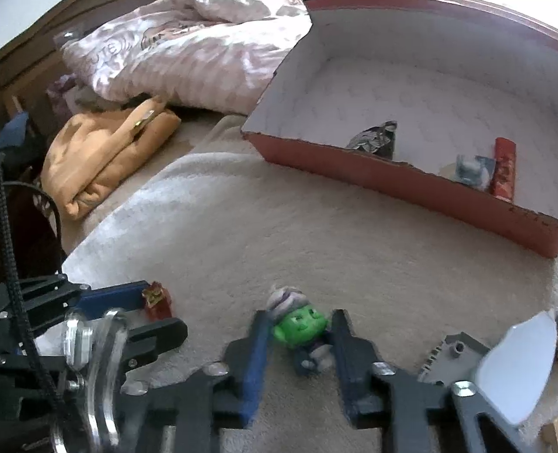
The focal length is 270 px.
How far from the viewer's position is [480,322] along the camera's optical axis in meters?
0.109

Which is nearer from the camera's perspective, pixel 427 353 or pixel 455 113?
pixel 427 353

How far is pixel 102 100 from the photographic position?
1.734ft

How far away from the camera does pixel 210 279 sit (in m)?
0.169

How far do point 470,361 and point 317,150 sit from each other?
165mm

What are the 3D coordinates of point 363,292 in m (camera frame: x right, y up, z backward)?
(0.047, -0.036, -0.141)

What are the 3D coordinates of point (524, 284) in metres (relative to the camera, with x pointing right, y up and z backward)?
(0.155, -0.033, -0.114)

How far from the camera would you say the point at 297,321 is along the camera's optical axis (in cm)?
11.4

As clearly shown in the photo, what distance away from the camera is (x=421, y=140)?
0.646 feet

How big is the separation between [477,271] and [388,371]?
10.8cm

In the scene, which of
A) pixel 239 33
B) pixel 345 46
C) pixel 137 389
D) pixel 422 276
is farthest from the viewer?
pixel 239 33

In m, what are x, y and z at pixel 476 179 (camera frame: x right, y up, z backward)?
(0.110, 0.029, -0.120)

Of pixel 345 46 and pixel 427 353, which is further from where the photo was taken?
pixel 345 46

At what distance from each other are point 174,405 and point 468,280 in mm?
161

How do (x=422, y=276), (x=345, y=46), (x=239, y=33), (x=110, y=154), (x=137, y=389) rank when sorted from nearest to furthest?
(x=137, y=389)
(x=422, y=276)
(x=345, y=46)
(x=110, y=154)
(x=239, y=33)

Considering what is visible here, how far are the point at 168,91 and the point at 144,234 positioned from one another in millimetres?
307

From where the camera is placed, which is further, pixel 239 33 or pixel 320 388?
pixel 239 33

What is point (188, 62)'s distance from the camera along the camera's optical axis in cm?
36.5

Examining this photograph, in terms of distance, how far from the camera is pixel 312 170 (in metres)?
0.220

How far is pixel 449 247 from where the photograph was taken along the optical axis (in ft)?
0.486

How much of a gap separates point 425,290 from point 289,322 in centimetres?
8.0

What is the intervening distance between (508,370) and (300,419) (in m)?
0.098

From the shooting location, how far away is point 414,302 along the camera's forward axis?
0.423ft
